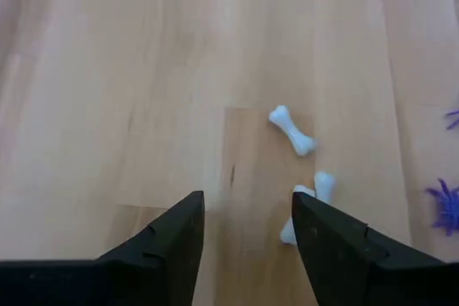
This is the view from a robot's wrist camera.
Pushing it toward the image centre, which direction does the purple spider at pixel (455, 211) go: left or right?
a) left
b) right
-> a
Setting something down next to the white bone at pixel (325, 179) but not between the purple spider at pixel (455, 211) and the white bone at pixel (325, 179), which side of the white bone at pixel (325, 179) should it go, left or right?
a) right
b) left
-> b
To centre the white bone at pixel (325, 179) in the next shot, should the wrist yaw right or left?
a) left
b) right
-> b
